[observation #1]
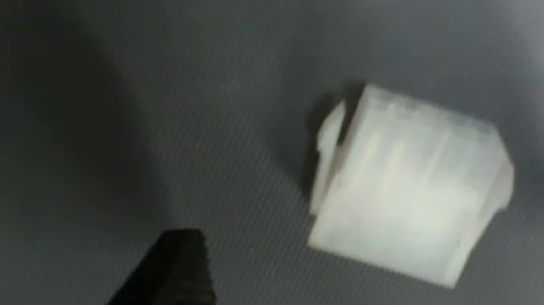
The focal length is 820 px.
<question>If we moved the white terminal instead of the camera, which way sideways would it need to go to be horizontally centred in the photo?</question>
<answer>Left</answer>
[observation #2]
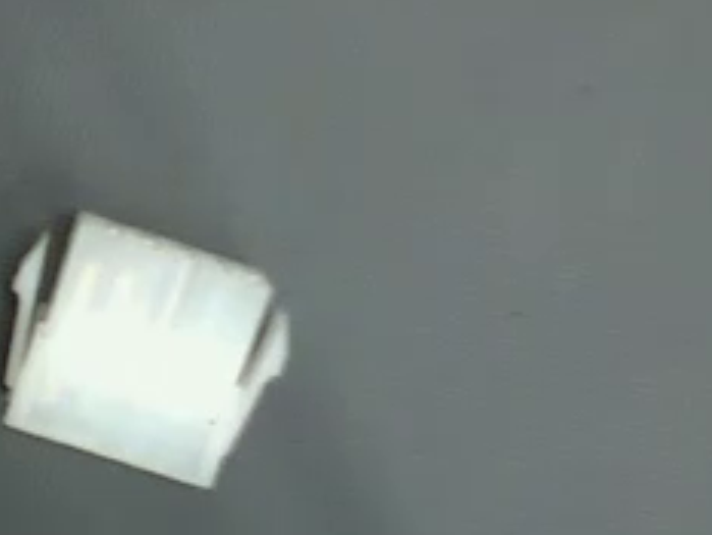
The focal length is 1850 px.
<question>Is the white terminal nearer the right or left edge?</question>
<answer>Left</answer>
